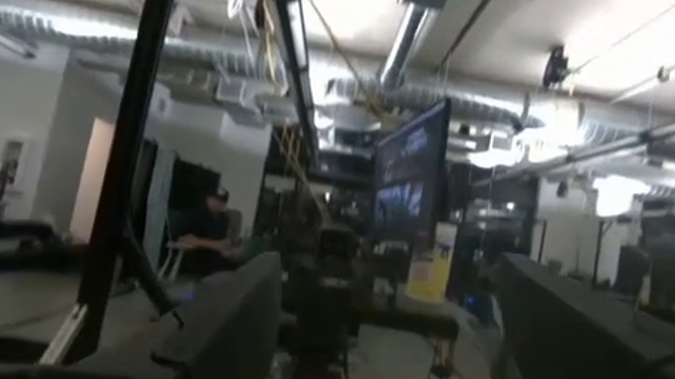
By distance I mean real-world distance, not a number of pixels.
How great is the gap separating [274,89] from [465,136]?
2158 mm

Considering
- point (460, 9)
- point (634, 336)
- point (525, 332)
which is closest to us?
point (634, 336)

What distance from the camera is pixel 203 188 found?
491.4 centimetres

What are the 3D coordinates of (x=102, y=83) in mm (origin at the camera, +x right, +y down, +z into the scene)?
(-2654, -1200, 5271)

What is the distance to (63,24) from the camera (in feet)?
13.974

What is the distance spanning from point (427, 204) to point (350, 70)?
3422mm

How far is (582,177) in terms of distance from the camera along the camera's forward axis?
4.980 metres

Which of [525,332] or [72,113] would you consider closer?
[525,332]

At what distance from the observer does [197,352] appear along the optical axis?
0.198 feet

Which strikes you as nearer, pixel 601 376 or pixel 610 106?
pixel 601 376

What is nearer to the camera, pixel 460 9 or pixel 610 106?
pixel 460 9

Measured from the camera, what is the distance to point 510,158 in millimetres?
5076

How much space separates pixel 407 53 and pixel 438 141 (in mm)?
2864

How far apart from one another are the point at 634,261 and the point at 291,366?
16.243ft

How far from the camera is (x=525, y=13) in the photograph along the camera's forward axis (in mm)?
3383

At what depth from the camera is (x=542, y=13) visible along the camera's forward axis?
3.345 meters

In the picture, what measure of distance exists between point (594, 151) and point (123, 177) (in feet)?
16.173

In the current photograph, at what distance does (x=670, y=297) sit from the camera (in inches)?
172.62

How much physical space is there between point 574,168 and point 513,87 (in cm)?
128.1

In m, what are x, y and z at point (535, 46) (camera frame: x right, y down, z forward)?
(1.640, -1.184, 3.763)

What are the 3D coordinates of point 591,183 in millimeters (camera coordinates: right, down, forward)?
(2783, -70, 4956)

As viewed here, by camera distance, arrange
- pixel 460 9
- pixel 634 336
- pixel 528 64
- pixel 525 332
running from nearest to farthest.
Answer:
pixel 634 336, pixel 525 332, pixel 460 9, pixel 528 64

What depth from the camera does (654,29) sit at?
10.678 feet
